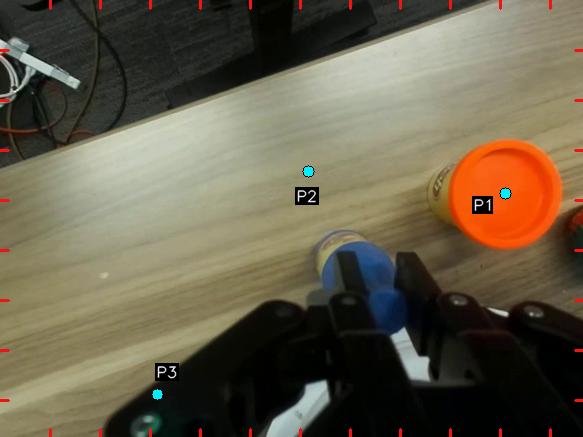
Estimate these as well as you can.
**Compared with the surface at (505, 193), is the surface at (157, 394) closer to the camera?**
Yes.

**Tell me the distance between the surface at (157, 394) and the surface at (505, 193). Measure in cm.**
18.0

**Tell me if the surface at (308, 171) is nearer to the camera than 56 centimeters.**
Yes.

